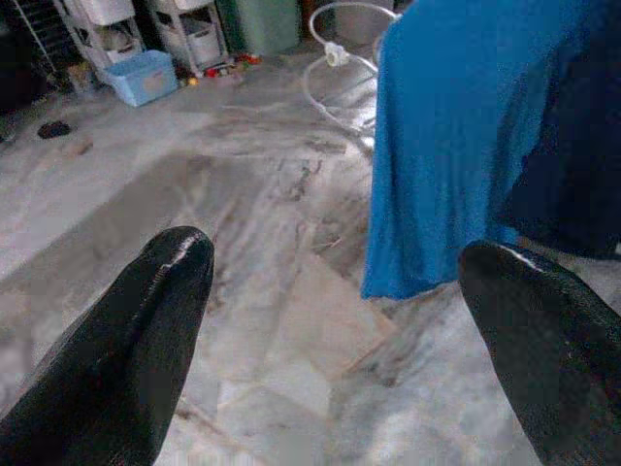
Tell me the distance from the viewpoint to the point at [564, 289]. [m]
Answer:
0.071
Tell me the distance from the viewpoint to the point at [498, 411]. [m]
Answer:
0.777
Tell me the distance from the viewpoint to the point at [157, 296]. [m]
Answer:
0.069
Tell me the distance from the viewpoint to the point at [539, 274]. [m]
Answer:
0.076
Tell me the distance from the viewpoint to the point at [276, 233]. [m]
Answer:
1.193
Tell me the distance from the viewpoint to the point at [517, 375]. [m]
Answer:
0.079
